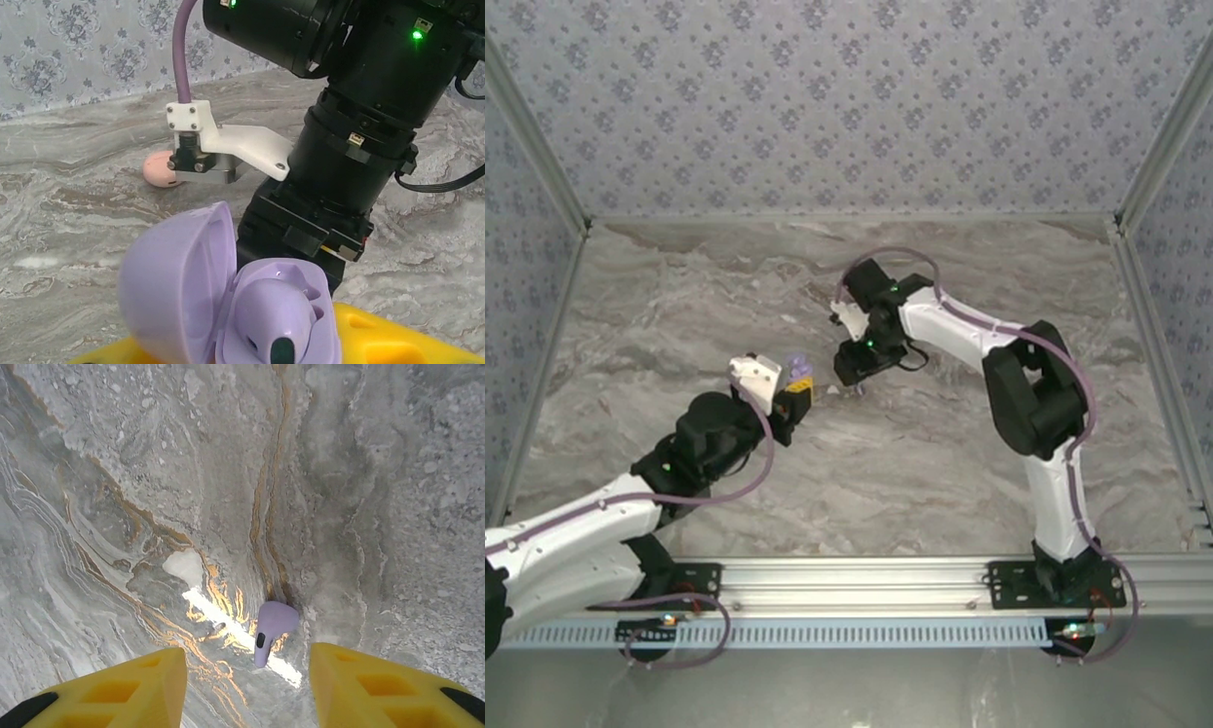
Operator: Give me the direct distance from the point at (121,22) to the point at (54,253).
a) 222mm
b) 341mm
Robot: b
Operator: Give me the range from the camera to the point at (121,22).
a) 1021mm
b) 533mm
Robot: b
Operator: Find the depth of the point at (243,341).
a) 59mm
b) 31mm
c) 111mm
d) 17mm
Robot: a
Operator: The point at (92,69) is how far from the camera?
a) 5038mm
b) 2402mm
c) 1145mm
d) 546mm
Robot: d
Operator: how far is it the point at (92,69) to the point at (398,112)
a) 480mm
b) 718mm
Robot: a
